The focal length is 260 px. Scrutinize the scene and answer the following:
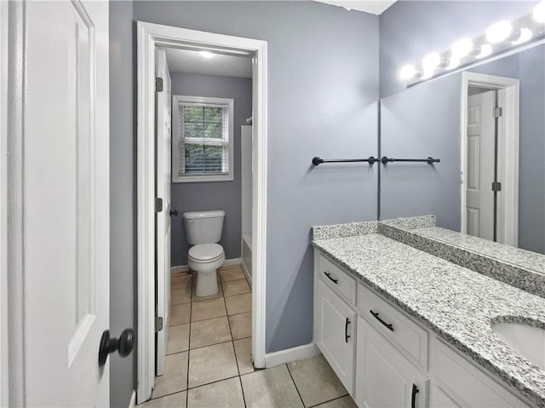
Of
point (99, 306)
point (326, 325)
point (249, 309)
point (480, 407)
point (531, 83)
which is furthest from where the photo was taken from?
point (249, 309)

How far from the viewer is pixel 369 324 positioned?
1203mm

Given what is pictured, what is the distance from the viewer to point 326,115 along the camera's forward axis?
174 centimetres

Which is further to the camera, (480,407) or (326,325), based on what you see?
(326,325)

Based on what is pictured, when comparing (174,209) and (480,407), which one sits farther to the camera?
(174,209)

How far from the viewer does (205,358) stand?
5.90 feet

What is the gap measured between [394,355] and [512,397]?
426 mm

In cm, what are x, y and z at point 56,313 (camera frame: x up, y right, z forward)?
(-15, -29, 35)

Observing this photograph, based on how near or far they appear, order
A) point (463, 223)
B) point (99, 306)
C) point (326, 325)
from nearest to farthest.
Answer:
point (99, 306) → point (463, 223) → point (326, 325)

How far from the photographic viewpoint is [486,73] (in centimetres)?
122

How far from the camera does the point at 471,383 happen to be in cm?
74

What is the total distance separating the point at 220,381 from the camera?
1.60m

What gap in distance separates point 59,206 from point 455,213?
1680mm

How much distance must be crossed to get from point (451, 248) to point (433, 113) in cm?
79

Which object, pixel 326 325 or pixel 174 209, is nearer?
pixel 326 325

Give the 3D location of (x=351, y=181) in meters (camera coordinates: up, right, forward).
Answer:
(0.16, 0.55, 1.84)

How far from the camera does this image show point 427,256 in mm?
1433

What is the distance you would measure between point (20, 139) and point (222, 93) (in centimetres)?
328

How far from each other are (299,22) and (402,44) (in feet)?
2.25

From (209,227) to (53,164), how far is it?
2.85m

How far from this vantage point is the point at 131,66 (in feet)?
4.48

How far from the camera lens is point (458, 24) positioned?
4.53 feet

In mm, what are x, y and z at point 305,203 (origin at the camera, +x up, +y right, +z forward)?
(6, 218, 1736)
